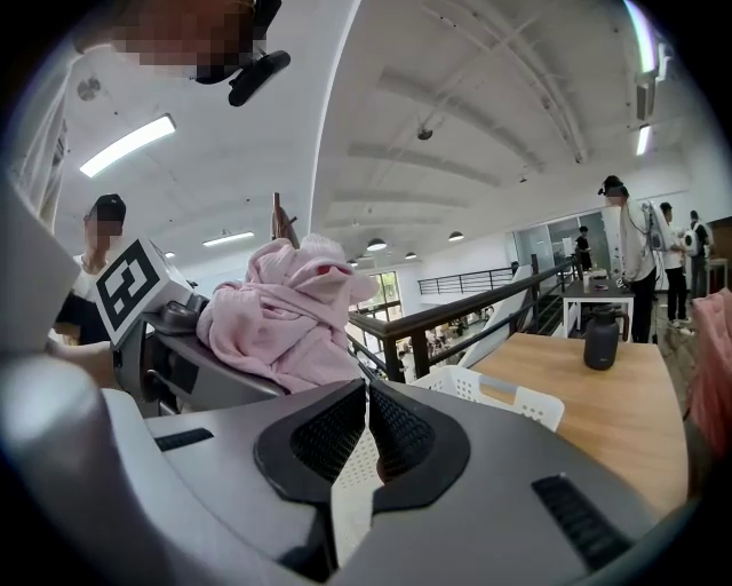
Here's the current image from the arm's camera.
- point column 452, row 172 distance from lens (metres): 3.42
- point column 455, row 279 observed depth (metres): 6.01
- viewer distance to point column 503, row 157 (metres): 2.72
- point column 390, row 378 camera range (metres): 0.67
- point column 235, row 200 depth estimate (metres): 2.87
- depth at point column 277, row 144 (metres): 1.96
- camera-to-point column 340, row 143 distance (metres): 0.87
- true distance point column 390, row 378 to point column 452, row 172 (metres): 4.72
